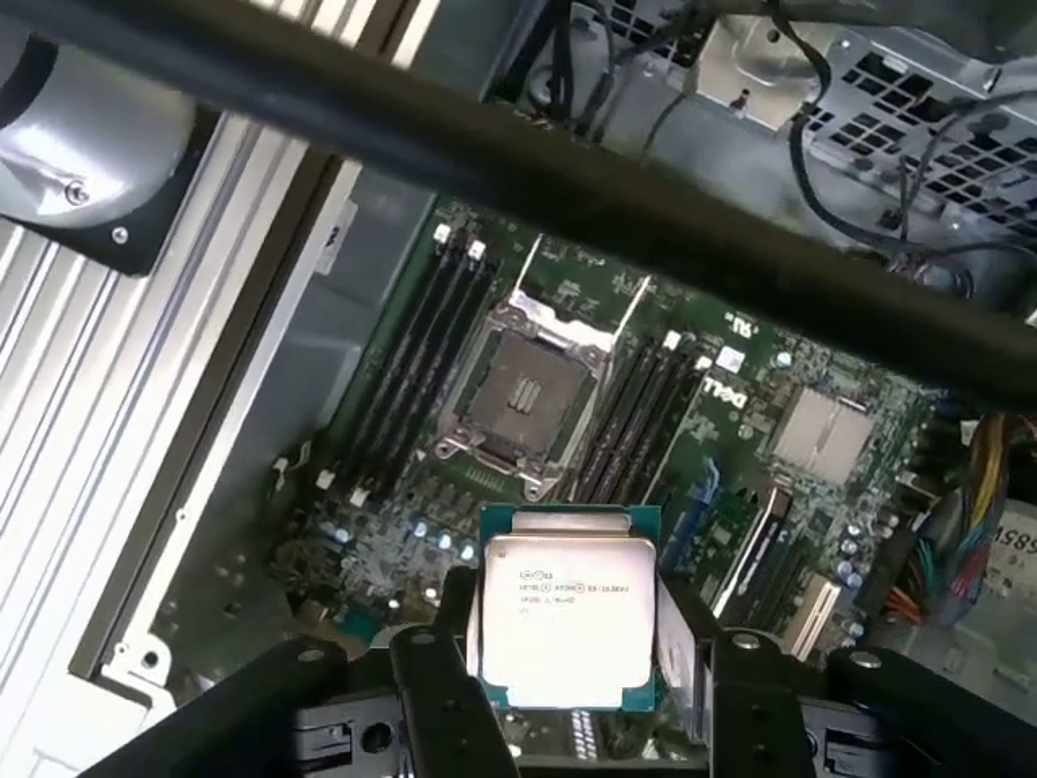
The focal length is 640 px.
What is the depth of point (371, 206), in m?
0.26
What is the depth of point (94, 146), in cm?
32.5
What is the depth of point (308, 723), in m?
0.10
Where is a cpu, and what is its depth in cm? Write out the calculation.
Position in the image: (567, 619)
Edges: (559, 708), (565, 506)
Span in the image = sqrt((565 - 559)**2 + (708 - 506)**2) = 202 px
Real span ~ 5.0 cm
Distance from the camera = focal length * real span / span in the image = 640 * 5.0 / 202 = 15.8 cm
